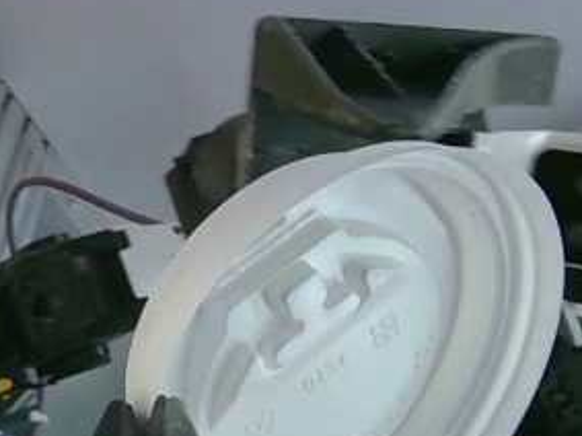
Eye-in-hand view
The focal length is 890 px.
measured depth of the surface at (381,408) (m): 0.173
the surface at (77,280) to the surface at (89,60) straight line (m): 0.341
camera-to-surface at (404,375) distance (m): 0.174
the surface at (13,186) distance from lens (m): 0.781
